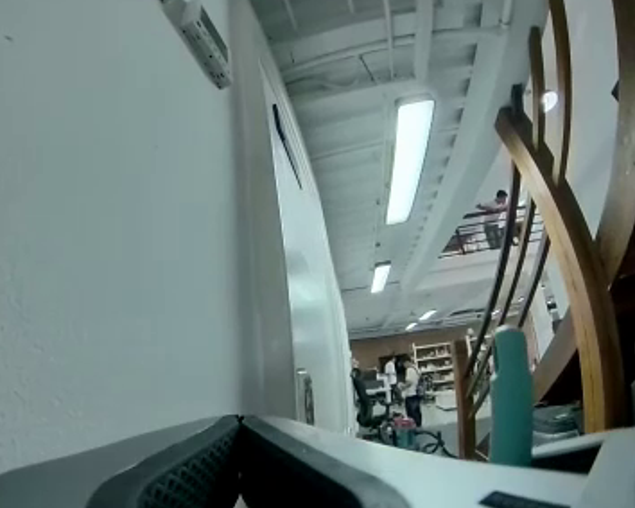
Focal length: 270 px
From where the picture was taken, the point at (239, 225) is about 258 mm away.
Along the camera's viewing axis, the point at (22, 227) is 52 mm out.
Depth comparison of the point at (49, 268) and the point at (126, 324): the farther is the point at (126, 324).
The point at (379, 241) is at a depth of 3696 mm.
